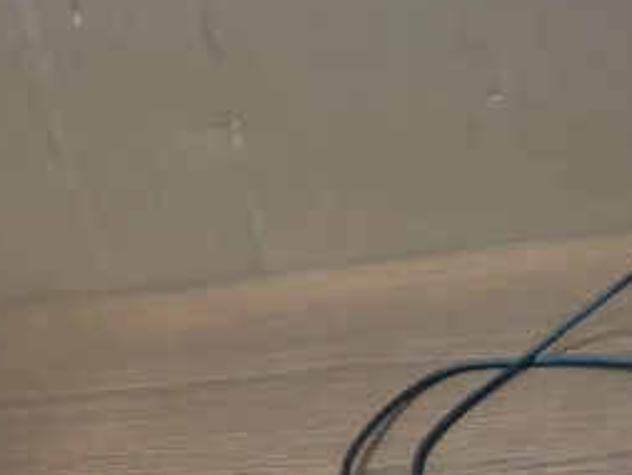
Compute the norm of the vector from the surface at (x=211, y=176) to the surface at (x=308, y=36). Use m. approximately 0.131 metres
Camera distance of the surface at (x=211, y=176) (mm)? approximately 638 millimetres
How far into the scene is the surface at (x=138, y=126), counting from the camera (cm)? approximately 63.3 centimetres
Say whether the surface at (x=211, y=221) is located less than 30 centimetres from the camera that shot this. no
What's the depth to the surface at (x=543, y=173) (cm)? approximately 59.9 centimetres
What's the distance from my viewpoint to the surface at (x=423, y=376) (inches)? approximately 18.6 inches
